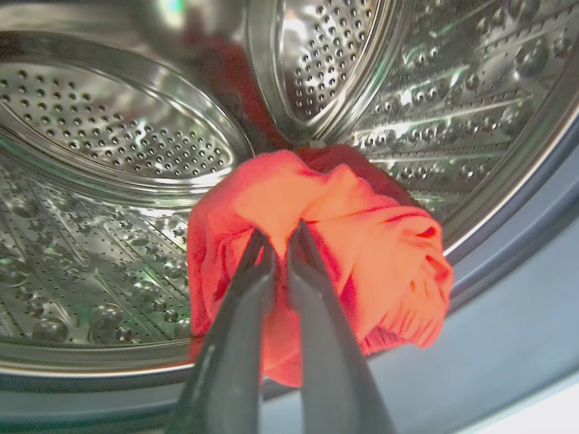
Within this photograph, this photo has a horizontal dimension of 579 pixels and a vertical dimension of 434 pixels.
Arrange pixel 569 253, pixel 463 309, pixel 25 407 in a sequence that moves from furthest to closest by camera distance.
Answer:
pixel 463 309 > pixel 569 253 > pixel 25 407

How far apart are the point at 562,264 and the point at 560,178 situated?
0.046 metres

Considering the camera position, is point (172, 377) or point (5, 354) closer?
point (5, 354)

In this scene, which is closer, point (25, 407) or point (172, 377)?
point (25, 407)

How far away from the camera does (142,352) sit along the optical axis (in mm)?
182

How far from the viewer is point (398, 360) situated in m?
0.191

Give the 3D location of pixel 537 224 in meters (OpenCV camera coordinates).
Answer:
(0.141, 0.004, 0.166)

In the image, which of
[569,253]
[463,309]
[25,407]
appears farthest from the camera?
[463,309]

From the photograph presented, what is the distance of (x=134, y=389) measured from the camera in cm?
16.5

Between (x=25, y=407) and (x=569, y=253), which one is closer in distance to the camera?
(x=25, y=407)

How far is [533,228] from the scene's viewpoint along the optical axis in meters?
0.167

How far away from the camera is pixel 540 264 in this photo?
161mm

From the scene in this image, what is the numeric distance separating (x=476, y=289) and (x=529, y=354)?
0.140 feet

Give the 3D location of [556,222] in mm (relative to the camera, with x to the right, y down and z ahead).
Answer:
(145, 3, 157)

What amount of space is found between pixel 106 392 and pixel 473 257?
9.05 inches

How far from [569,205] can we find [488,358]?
94mm

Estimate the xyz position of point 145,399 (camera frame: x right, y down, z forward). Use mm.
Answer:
(-81, 103, 165)

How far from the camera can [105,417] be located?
0.146 metres

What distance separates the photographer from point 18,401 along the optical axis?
0.398 feet

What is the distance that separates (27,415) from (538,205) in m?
0.275

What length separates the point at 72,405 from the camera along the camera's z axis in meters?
0.138

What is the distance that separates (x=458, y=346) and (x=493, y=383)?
0.083ft

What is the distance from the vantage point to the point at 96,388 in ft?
0.498
